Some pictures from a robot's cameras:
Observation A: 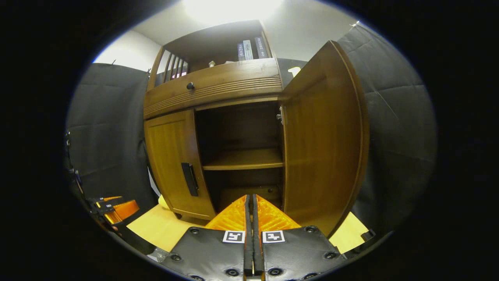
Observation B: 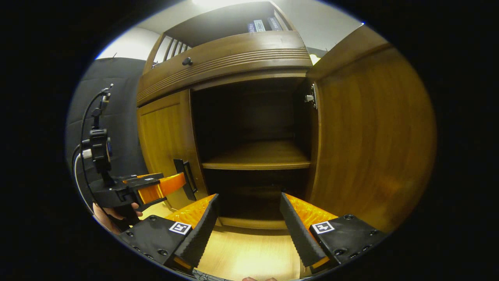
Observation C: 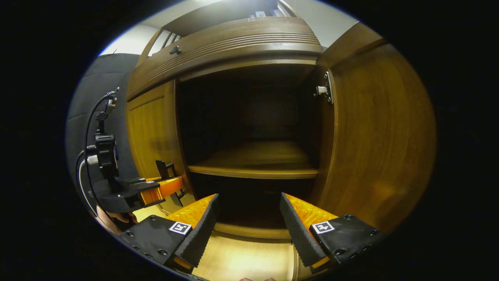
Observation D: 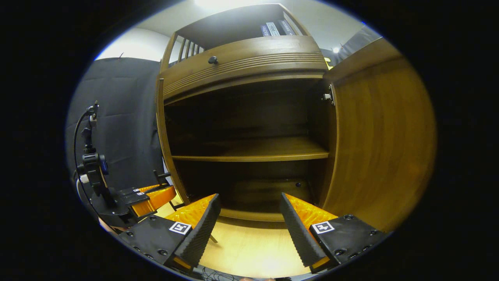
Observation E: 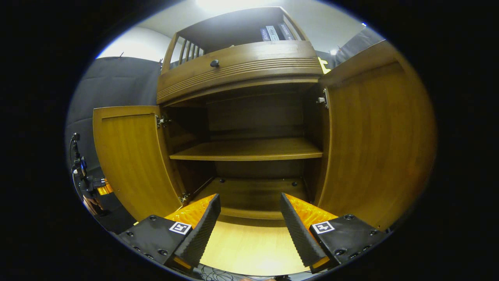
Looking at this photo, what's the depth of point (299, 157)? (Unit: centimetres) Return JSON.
{"estimate_cm": 31.8}

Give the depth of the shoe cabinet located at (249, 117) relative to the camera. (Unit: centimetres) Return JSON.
{"estimate_cm": 66.5}

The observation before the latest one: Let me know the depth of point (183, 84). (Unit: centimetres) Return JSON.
{"estimate_cm": 25.6}

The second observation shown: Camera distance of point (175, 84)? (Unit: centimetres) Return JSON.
{"estimate_cm": 24.6}

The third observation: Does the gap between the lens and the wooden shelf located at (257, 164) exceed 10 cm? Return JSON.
{"estimate": true}

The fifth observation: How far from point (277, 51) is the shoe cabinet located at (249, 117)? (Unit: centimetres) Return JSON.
{"estimate_cm": 44.4}

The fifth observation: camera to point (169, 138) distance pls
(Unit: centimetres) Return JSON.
{"estimate_cm": 44.4}

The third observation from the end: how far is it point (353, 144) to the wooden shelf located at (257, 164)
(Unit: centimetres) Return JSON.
{"estimate_cm": 19.2}

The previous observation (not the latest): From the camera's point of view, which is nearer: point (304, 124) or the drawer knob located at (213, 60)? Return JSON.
{"estimate": "drawer knob located at (213, 60)"}

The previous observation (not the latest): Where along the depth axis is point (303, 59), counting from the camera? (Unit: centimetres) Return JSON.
{"estimate_cm": 18.1}

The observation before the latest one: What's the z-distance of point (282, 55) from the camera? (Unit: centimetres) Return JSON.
{"estimate_cm": 18.7}

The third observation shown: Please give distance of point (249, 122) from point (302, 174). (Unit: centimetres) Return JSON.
{"estimate_cm": 40.9}

